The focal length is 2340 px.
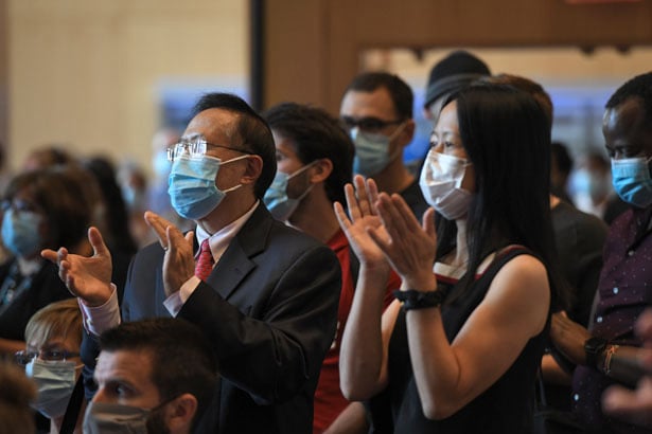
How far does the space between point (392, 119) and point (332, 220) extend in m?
1.19

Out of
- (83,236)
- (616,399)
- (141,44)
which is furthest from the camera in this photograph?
(141,44)

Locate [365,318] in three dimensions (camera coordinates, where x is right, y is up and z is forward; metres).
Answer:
(0.09, -0.24, 5.57)

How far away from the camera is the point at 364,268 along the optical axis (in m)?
5.59

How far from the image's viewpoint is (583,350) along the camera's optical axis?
6480mm

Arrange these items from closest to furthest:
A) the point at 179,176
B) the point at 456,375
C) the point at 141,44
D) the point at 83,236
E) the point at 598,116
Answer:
the point at 456,375, the point at 179,176, the point at 83,236, the point at 598,116, the point at 141,44

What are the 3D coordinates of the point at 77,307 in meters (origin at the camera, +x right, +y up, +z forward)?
(-0.76, -0.28, 7.19)

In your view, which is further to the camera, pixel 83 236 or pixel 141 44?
pixel 141 44

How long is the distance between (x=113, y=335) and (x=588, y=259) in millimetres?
2753

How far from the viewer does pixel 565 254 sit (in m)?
7.96

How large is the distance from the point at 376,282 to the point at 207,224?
3.35 feet

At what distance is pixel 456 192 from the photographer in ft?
19.1

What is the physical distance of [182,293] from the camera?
555 centimetres

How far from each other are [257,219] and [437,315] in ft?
4.01

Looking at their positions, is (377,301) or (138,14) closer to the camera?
(377,301)

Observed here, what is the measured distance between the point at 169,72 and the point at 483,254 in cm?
2410

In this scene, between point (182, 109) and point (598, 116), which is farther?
point (182, 109)

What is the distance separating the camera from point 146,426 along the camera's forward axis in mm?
5340

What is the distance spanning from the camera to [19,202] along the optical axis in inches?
363

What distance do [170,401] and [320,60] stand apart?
7.34 metres

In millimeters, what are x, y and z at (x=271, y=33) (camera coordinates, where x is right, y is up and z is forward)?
(-296, 1007, 12797)

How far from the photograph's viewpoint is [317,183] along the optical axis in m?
7.96

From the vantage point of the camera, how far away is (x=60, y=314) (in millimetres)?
7090
